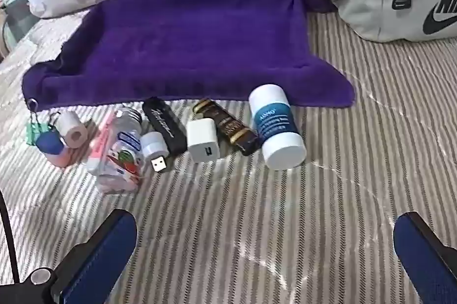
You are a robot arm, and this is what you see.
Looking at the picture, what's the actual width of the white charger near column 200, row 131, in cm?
2.7 cm

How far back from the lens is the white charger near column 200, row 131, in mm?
259 mm

